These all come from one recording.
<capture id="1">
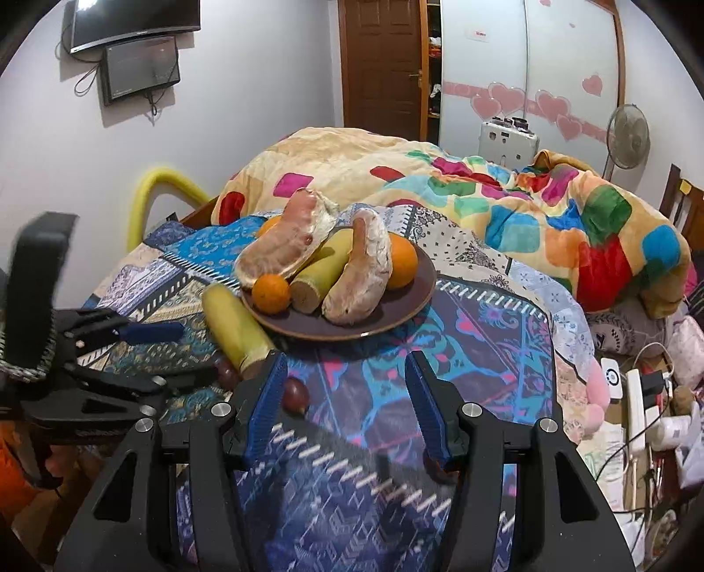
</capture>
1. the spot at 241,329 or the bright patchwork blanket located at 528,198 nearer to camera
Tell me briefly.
The spot at 241,329, by the look of it.
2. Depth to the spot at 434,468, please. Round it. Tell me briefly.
Maybe 14cm.
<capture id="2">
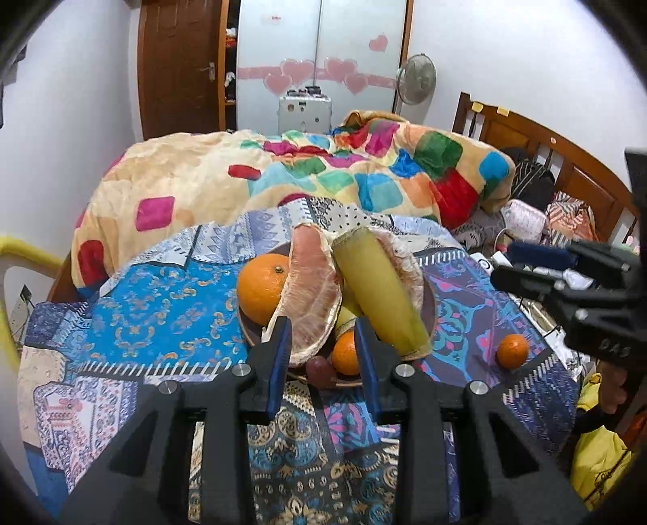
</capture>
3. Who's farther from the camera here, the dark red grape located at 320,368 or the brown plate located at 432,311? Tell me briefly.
The brown plate, by depth.
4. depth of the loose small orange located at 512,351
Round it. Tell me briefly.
The depth is 18cm.
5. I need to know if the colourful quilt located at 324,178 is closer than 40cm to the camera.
No.
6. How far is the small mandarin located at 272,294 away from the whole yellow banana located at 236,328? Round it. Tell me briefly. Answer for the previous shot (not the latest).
~4cm
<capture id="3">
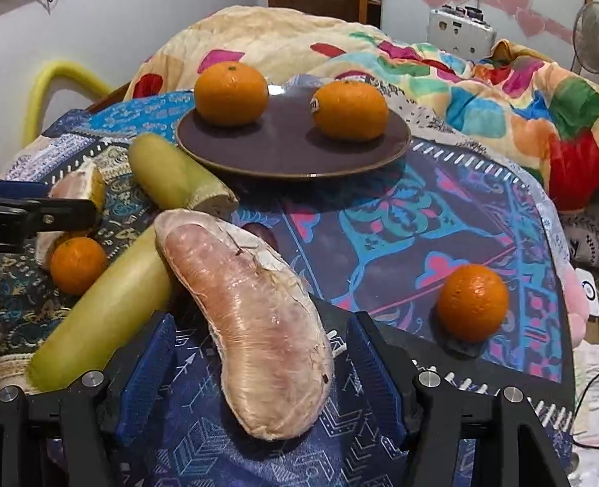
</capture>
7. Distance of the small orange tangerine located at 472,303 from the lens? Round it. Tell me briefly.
It's roughly 12cm from the lens.
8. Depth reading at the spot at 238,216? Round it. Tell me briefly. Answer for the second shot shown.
About 45cm.
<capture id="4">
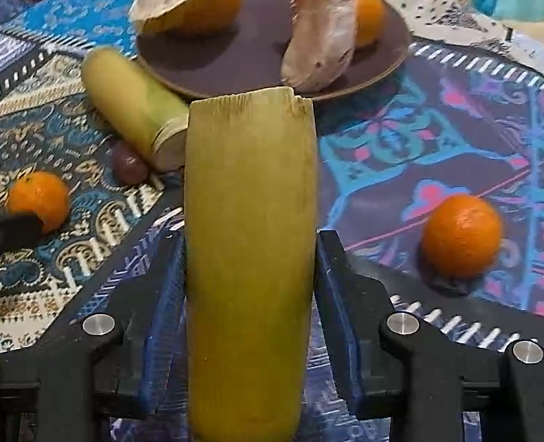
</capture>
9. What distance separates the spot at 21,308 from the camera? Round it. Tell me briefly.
The spot at 21,308 sits about 17cm away.
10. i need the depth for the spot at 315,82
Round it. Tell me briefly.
It's roughly 23cm from the lens.
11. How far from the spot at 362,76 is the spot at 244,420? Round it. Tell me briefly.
Roughly 21cm.
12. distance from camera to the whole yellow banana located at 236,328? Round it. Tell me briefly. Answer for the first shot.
It's about 19cm away.
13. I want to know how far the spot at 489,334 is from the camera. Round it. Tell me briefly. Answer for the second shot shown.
It's 22cm away.
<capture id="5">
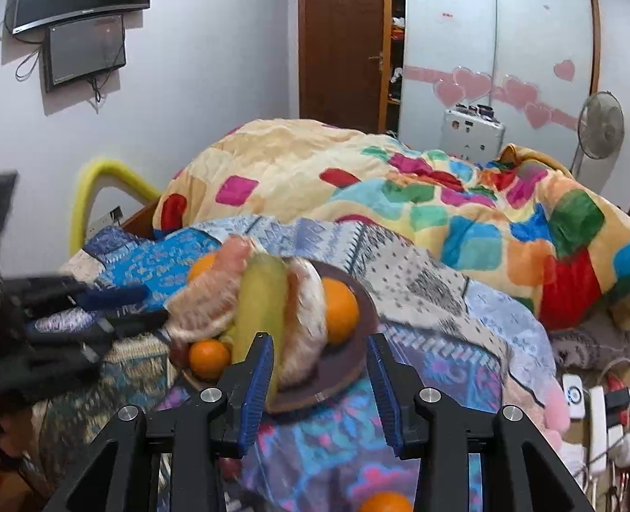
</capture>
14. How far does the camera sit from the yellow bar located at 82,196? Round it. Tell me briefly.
I'd say 90cm.
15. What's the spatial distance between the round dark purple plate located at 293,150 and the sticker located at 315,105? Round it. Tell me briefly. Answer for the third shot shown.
Around 4cm, point to point.
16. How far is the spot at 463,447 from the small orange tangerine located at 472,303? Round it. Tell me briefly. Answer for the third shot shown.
The distance is about 6cm.
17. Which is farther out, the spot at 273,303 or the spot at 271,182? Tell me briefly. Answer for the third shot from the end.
My answer is the spot at 271,182.
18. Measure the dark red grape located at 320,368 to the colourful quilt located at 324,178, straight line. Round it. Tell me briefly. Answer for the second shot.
They're about 49cm apart.
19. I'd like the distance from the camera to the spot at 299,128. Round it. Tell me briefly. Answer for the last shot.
I'd estimate 86cm.
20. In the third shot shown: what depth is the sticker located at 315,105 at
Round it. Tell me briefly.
Looks like 22cm.
